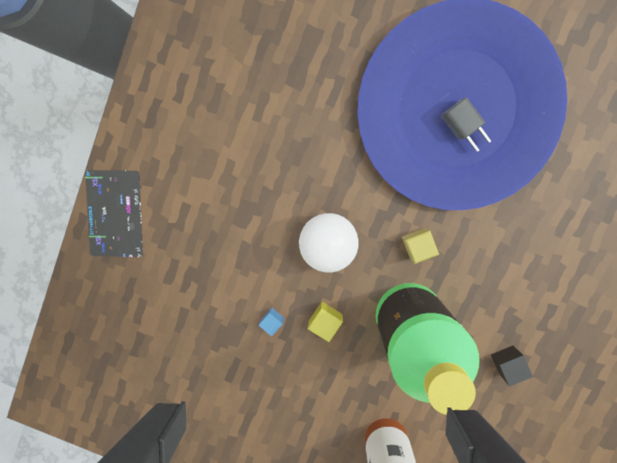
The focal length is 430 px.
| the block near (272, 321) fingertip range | 0.309 meters |
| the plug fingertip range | 0.329 meters |
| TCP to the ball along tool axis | 0.257 meters |
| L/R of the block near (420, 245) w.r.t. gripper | right |
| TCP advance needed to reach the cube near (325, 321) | 0.286 meters |
